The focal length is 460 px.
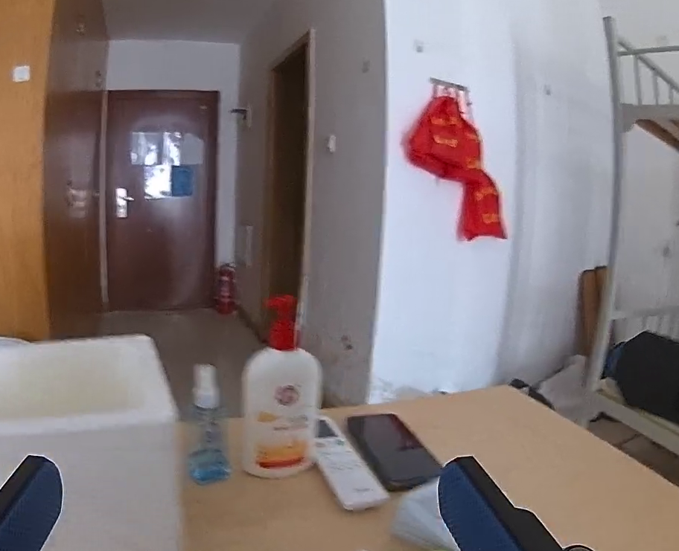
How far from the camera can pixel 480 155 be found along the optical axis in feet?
5.917

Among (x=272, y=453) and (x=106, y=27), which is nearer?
(x=272, y=453)

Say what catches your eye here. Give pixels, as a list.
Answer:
- foam box (68, 465)

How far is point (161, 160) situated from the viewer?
377.8 centimetres

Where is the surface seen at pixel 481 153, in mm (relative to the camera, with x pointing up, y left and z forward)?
(511, -604, 1813)

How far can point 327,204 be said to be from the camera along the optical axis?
2274 mm

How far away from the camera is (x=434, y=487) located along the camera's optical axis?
1.310 ft

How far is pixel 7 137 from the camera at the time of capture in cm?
124.4

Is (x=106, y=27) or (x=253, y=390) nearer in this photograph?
(x=253, y=390)

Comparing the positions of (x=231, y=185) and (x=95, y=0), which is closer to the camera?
(x=95, y=0)

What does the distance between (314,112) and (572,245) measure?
1571 mm

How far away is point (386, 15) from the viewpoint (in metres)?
1.653

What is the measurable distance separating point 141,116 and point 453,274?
310.7 cm

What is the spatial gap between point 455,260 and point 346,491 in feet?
5.377

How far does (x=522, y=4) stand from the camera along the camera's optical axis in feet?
6.344

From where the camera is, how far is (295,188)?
3093 millimetres

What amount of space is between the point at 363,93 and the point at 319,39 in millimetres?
656

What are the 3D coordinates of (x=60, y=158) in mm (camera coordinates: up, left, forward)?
(540, 1162, 1663)
